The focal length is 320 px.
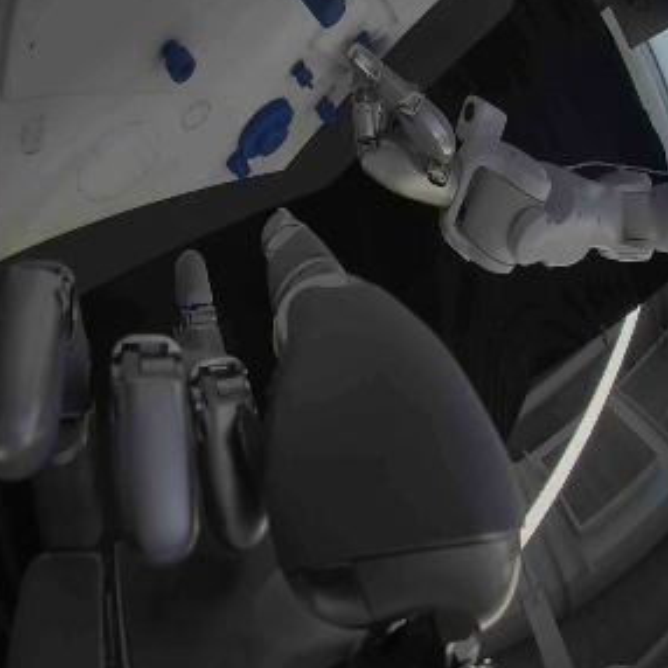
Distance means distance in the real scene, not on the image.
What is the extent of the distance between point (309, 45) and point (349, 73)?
0.11 m

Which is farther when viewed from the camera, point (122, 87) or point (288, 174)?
point (288, 174)

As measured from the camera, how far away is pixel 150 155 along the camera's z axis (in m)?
0.18

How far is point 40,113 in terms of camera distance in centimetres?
8.7

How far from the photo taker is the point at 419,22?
1.042 ft

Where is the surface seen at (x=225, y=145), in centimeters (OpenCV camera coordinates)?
(-9.7, -14.1, 25.9)

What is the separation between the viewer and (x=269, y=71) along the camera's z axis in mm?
212

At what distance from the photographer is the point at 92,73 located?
87 millimetres

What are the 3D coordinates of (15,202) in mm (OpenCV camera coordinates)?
(-173, -59, 107)

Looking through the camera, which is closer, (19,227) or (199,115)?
(19,227)

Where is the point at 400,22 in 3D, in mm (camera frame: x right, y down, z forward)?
(85, -269, 278)

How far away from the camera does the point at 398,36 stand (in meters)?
0.31

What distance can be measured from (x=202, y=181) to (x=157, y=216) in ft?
0.18

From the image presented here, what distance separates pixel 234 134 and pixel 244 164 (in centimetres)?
3.6

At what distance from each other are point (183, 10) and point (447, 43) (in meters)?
0.55

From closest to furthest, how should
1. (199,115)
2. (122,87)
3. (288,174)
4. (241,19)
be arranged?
(122,87) < (241,19) < (199,115) < (288,174)

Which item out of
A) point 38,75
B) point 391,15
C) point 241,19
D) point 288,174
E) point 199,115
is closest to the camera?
point 38,75

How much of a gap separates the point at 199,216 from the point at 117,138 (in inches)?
8.72

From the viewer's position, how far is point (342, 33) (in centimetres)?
22.3

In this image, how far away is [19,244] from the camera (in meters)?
0.13

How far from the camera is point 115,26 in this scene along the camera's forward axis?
0.261 ft

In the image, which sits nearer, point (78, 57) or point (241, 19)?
point (78, 57)

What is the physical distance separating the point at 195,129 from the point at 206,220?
20.5 centimetres
